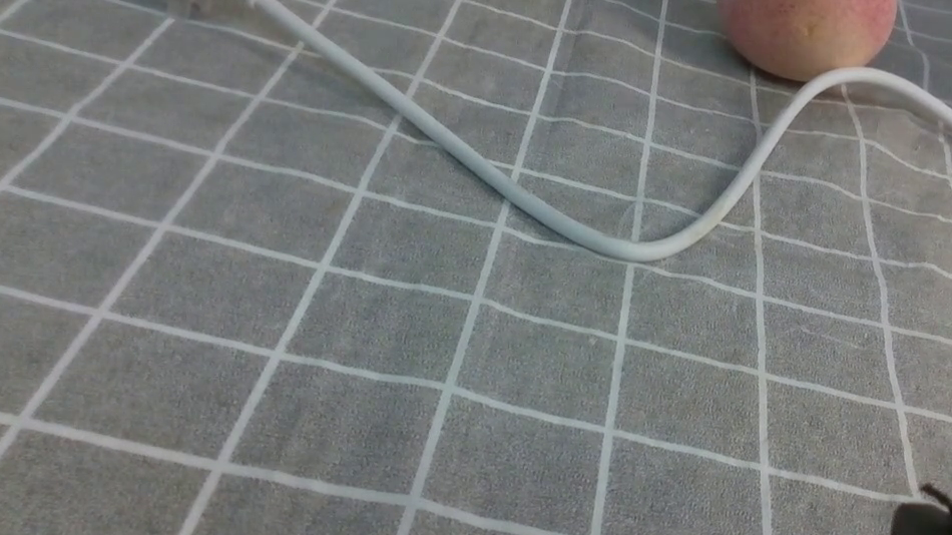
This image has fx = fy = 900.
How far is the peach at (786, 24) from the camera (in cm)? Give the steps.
Physical size ≈ 7.6 cm
Opposite edges: (723, 24), (894, 24)
Size in the image = 894 - 723 = 171 px
Distance from the camera = focal length · physical size / size in the image = 900 · 7.6 / 171 = 40.0 cm
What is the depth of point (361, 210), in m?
0.288
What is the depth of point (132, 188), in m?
0.264
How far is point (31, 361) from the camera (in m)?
0.215
